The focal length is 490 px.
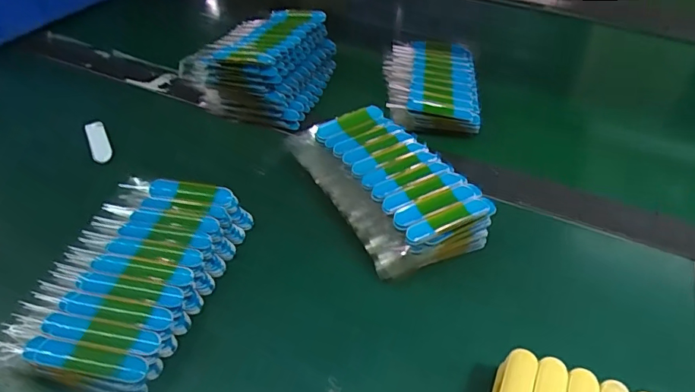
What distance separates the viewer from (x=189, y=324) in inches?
12.15

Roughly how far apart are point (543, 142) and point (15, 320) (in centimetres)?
125.6

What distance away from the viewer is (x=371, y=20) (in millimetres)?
839

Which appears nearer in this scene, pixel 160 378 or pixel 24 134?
pixel 160 378

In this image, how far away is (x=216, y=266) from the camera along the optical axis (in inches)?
13.20

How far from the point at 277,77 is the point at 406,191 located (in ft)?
0.59

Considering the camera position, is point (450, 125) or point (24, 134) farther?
point (24, 134)

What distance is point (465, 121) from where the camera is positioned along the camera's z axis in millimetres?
462

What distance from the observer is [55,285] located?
31.1 cm

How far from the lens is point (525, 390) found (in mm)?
245

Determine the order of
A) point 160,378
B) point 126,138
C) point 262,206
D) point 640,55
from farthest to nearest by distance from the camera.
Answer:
point 640,55, point 126,138, point 262,206, point 160,378

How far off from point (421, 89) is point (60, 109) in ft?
2.22

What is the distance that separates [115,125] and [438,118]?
0.978ft

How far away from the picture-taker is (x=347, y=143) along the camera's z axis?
39.8 cm

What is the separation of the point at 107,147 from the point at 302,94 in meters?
0.18

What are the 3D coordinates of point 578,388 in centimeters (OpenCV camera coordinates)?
(11.6, 9.7, 24.5)

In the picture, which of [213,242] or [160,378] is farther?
[213,242]

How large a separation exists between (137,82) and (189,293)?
0.29 metres

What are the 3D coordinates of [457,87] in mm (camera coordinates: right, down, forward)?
(111, -109, 497)

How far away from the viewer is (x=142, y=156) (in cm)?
44.6

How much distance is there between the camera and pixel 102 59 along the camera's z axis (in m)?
0.54

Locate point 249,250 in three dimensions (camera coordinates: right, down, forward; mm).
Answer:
(-71, 40, 359)

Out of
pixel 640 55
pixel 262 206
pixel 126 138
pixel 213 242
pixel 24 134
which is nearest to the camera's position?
pixel 213 242
